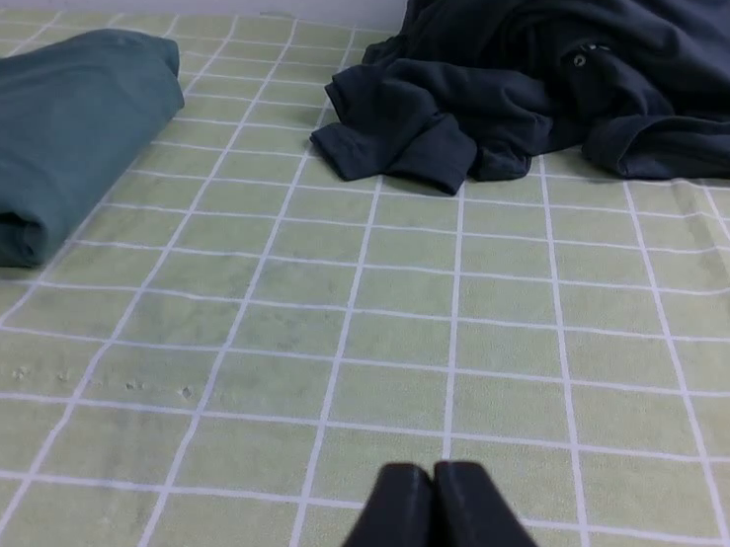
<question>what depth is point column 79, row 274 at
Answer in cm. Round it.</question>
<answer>About 43 centimeters</answer>
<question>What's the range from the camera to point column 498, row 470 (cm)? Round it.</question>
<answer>About 32 centimeters</answer>
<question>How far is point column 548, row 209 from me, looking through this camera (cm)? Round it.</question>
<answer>About 50 centimeters</answer>
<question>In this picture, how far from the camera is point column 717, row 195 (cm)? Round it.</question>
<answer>About 51 centimeters</answer>
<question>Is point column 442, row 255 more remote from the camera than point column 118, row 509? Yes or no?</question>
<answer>Yes</answer>
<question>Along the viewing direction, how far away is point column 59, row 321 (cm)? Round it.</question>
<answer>About 39 centimeters</answer>
